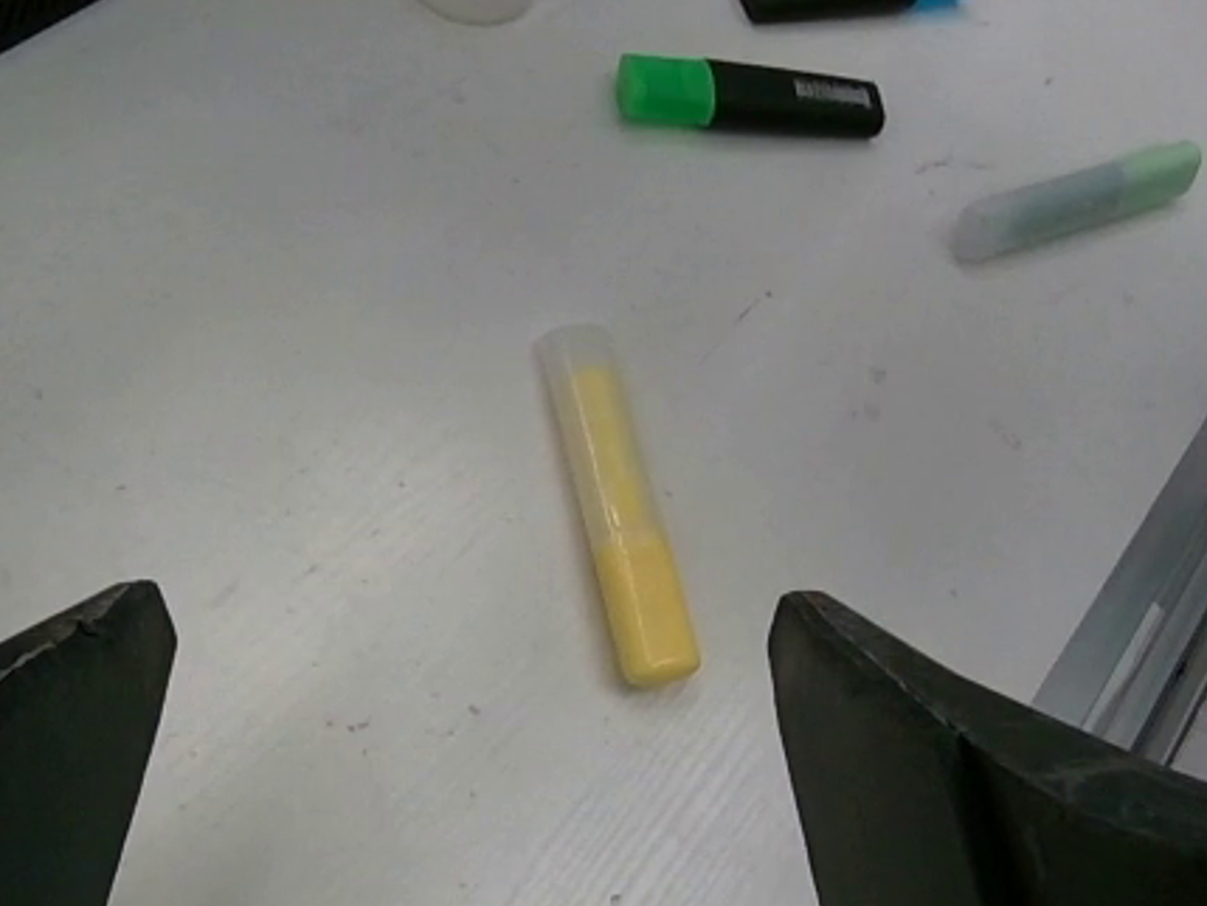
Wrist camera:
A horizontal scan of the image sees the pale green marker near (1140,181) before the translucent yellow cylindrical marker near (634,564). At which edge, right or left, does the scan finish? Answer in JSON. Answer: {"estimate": "left"}
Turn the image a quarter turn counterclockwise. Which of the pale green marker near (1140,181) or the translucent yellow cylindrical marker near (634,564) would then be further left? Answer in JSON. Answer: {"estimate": "the pale green marker"}
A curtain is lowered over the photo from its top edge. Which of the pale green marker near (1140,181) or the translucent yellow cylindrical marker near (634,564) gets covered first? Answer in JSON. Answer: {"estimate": "the pale green marker"}
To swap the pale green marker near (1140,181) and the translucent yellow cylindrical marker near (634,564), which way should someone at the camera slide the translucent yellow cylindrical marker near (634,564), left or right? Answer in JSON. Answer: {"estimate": "right"}
